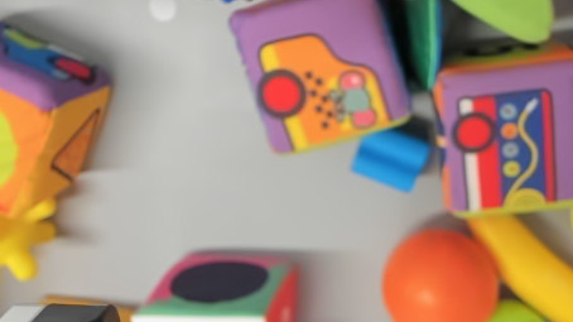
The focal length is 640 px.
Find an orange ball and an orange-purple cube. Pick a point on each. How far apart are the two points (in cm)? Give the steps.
Orange ball: at (439, 286), depth ≈ 37.4 cm
Orange-purple cube: at (27, 111), depth ≈ 35.0 cm
Offset across the image ≈ 24.8 cm
Depth offset = 37.4 − 35.0 = 2.4 cm
Straight-line distance = √(offset across the image² + depth offset²) = √(24.8² + 2.4²) = 24.9 cm
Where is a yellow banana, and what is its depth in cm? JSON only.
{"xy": [569, 288], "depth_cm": 40.6}
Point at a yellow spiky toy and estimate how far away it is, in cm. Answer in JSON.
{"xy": [5, 238], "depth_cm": 40.5}
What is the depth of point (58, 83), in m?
0.361
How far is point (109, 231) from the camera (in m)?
0.442
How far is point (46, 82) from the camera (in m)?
0.355
